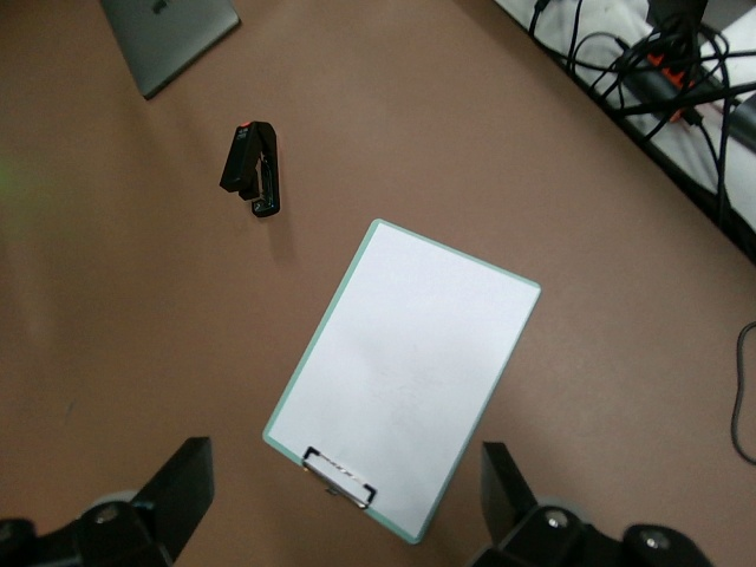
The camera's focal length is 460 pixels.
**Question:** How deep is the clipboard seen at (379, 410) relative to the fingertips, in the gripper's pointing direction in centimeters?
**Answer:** 34.5 centimetres.

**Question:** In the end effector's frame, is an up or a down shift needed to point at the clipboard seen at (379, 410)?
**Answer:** Down.

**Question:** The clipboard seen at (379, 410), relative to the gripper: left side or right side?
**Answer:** Right.

